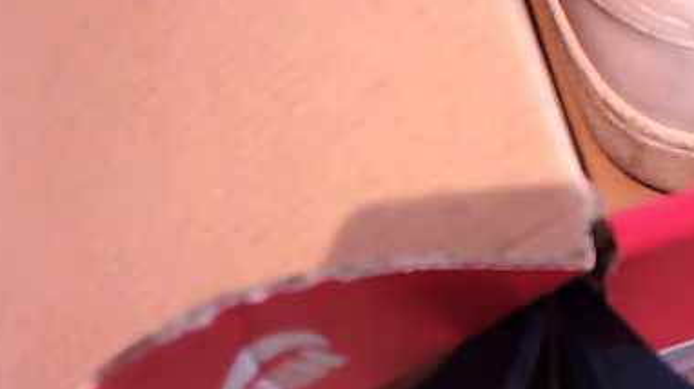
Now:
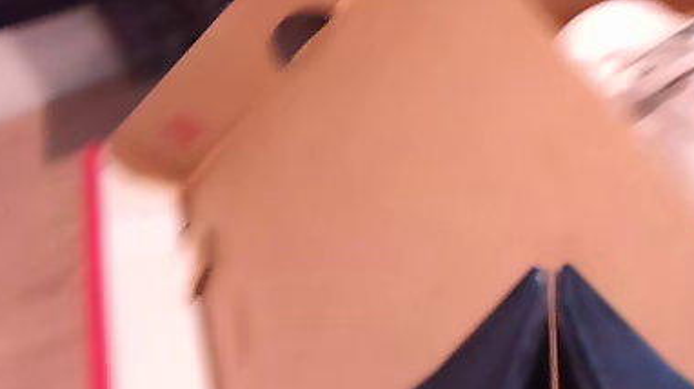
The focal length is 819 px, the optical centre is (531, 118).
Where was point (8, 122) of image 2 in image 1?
out of view
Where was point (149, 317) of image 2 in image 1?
out of view
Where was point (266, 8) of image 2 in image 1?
out of view
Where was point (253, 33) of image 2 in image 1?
out of view
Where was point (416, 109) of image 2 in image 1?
out of view
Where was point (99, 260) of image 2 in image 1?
out of view
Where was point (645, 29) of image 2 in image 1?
out of view
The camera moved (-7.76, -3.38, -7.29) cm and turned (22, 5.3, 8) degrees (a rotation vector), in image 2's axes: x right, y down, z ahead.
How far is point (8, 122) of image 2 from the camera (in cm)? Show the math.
In image 1: out of view, so can't triangulate
Depth by eye ≈ 50.6 cm
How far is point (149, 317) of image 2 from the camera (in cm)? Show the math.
In image 1: out of view, so can't triangulate
Depth by eye ≈ 32.7 cm
